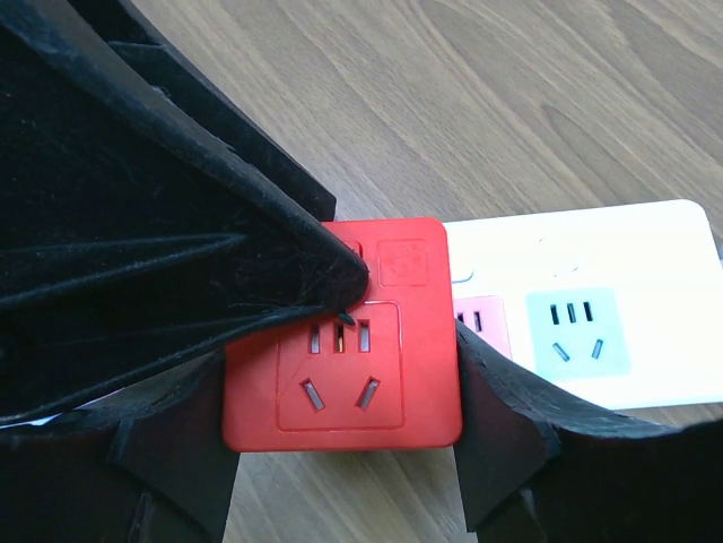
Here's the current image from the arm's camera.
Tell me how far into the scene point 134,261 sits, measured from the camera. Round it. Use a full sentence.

The depth of point 134,261 is 3 in.

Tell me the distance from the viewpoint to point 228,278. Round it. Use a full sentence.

From the lens, point 228,278 is about 3 in away.

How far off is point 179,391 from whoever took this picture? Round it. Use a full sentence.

From the viewpoint of this photo, point 179,391 is 4 in away.

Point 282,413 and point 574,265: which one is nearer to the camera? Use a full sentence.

Measured from the camera, the closer of point 282,413 and point 574,265 is point 282,413.

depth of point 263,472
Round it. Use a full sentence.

Point 263,472 has a depth from the camera of 8 in.

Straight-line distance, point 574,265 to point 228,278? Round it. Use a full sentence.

Taking depth into account, point 574,265 and point 228,278 are 6 in apart.

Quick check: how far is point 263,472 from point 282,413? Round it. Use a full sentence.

Point 282,413 lies at a distance from point 263,472 of about 4 in.

